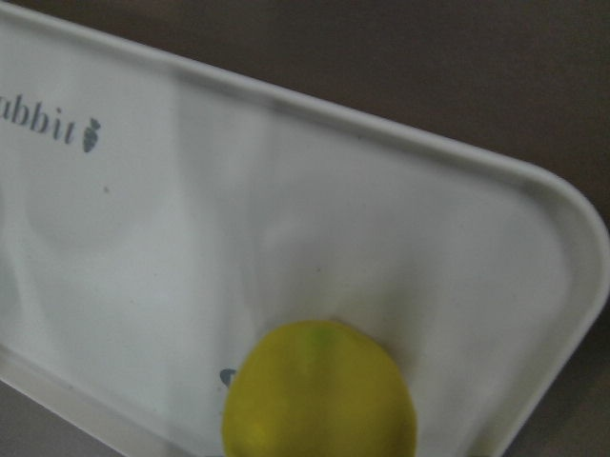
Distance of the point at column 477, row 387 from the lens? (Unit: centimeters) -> 16.3 centimeters
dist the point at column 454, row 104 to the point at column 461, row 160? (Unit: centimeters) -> 1.7 centimeters
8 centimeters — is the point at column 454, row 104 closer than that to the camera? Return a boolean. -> false
